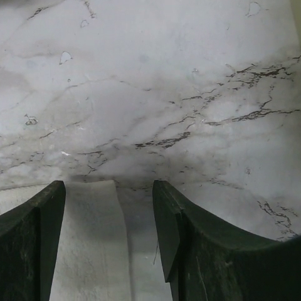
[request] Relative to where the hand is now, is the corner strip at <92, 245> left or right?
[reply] Going by the photo, left.
